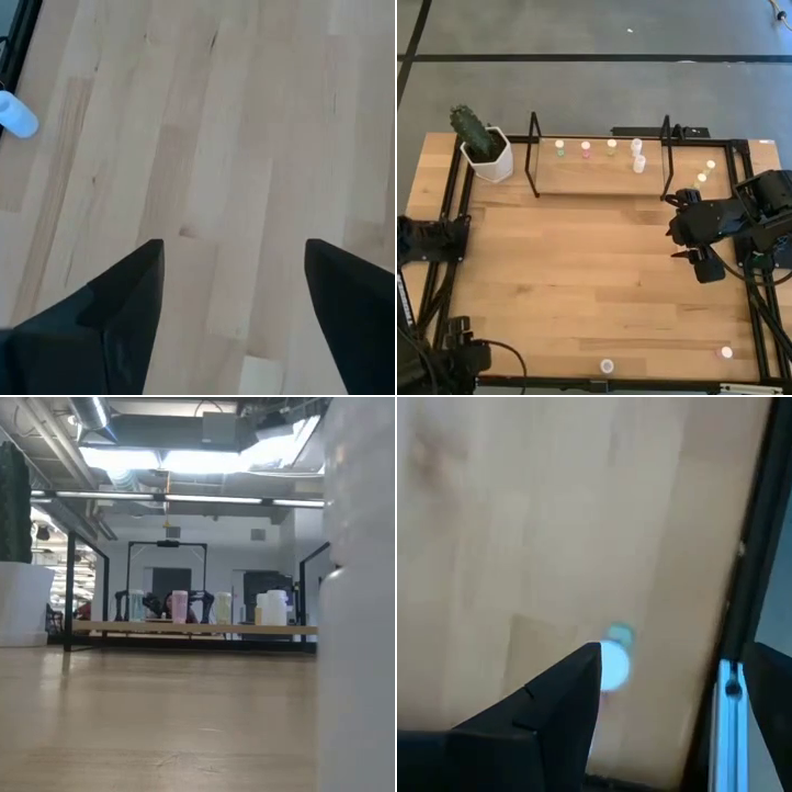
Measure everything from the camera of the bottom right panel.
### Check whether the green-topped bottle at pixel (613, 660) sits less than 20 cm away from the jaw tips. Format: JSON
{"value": true}

